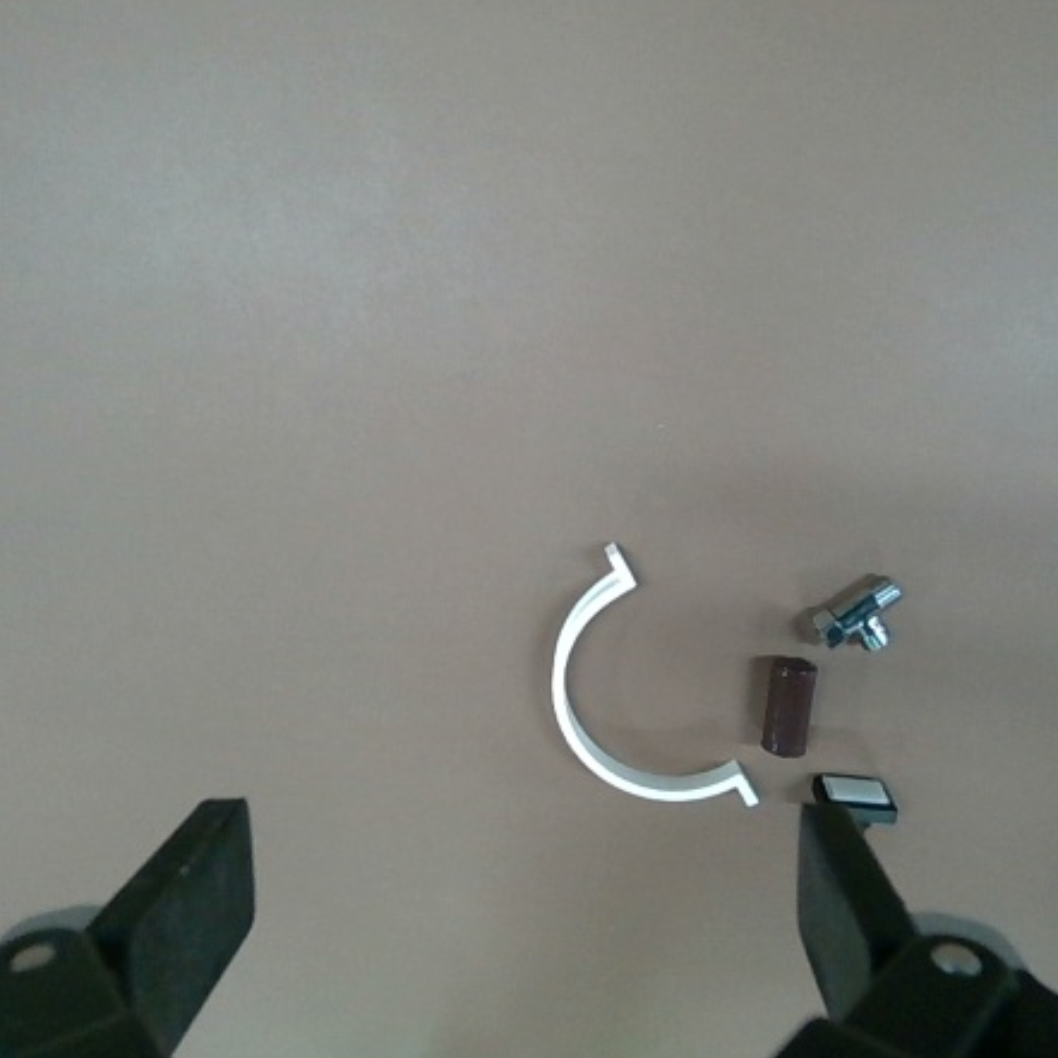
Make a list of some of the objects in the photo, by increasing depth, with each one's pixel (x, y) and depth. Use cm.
1. metal pipe fitting: [855, 612]; 60.5 cm
2. dark brown cylinder: [792, 680]; 60.8 cm
3. white curved plastic part: [723, 778]; 62.5 cm

